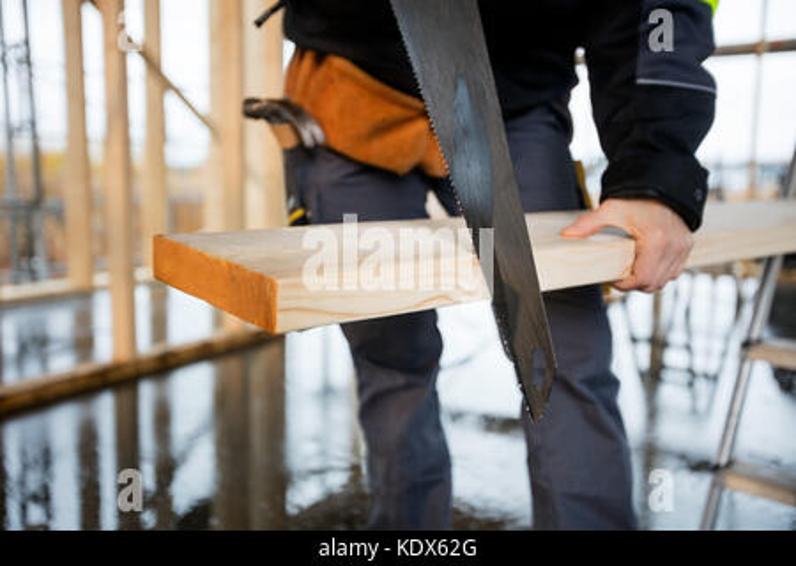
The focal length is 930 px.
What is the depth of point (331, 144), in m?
1.405
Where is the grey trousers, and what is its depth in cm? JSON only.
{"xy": [414, 354], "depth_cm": 147.3}
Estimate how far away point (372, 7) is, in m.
1.261
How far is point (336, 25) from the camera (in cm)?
132.7
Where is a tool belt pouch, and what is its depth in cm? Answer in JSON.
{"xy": [363, 115], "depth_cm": 135.6}
